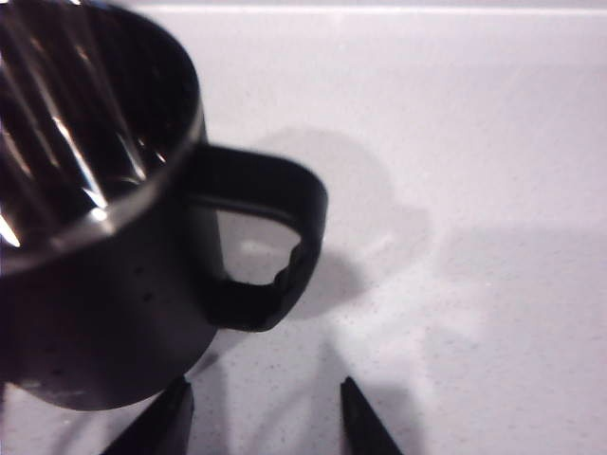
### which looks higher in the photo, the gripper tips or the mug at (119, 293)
the mug at (119, 293)

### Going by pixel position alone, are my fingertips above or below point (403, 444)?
above

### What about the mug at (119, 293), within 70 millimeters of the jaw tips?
yes

